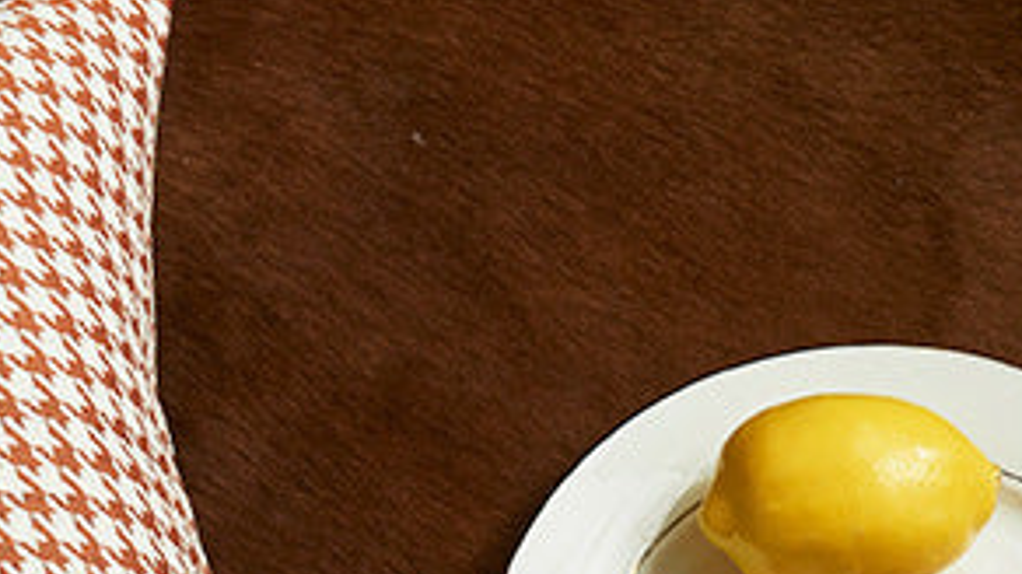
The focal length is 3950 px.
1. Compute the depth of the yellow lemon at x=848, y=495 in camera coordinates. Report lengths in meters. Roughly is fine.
Estimated at 1.25 m.
